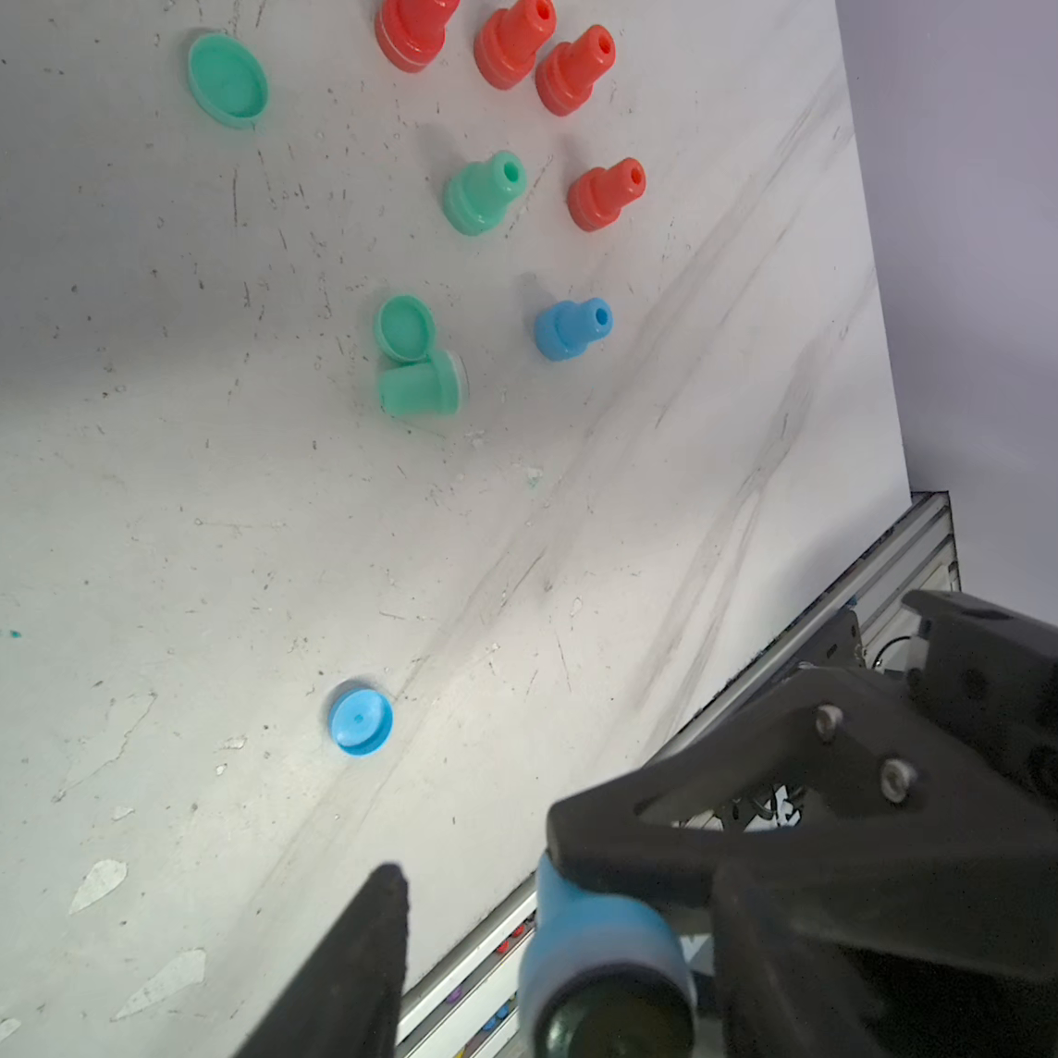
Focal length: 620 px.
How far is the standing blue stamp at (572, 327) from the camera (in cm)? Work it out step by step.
Physical size ≈ 4.1 cm
Edges: (535, 340), (611, 315)
Size in the image = √((611 - 535)² + (340 - 315)²) = 80 px
Distance from the camera = focal length · physical size / size in the image = 620 · 4.1 / 80 = 31.8 cm
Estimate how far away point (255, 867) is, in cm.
25.0
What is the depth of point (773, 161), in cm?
44.4
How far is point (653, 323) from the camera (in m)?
0.375
